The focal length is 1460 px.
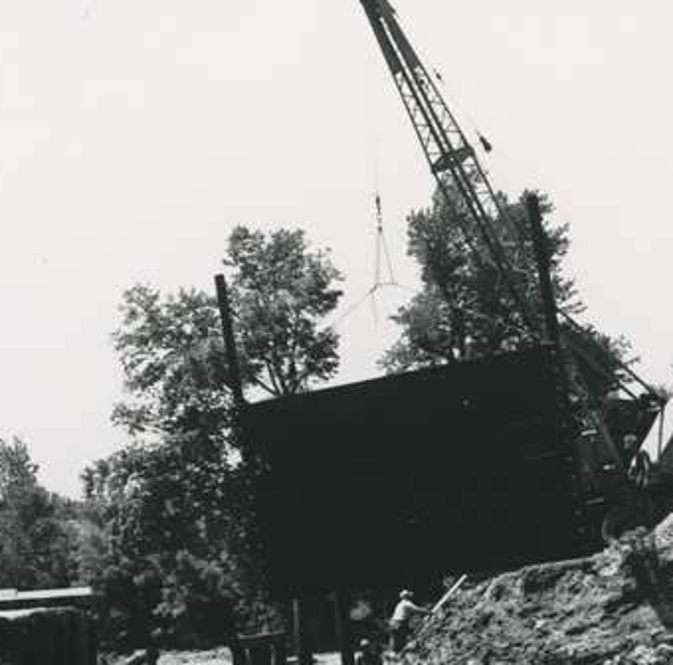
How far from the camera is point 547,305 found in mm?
22955

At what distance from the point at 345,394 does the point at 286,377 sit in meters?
30.0

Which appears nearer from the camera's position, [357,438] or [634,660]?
[634,660]

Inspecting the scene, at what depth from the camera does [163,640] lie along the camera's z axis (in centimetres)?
5808

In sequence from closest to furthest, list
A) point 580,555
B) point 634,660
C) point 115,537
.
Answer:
point 634,660 < point 580,555 < point 115,537

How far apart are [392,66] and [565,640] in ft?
63.4

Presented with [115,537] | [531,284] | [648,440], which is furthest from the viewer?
[115,537]

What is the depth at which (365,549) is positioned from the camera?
23.4 m

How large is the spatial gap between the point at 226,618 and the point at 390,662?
37.1 m

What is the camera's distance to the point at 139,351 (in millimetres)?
52731

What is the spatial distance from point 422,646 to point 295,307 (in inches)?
1381

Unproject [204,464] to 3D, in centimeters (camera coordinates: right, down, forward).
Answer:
(-455, 455, 5021)

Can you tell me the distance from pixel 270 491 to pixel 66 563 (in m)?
55.1

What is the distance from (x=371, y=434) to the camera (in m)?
23.2

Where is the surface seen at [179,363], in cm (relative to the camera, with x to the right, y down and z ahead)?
(-557, 109, 5170)

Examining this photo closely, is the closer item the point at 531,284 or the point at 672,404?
the point at 672,404

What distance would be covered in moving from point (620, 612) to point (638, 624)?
1.18 feet

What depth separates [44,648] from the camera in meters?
28.5

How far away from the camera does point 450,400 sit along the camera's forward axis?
2294cm

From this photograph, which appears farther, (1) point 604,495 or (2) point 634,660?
(1) point 604,495

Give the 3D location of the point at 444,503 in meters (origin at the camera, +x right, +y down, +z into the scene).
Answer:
(1.71, 2.71, 23.03)

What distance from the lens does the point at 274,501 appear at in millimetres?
23467

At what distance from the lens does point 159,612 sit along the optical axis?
184 feet
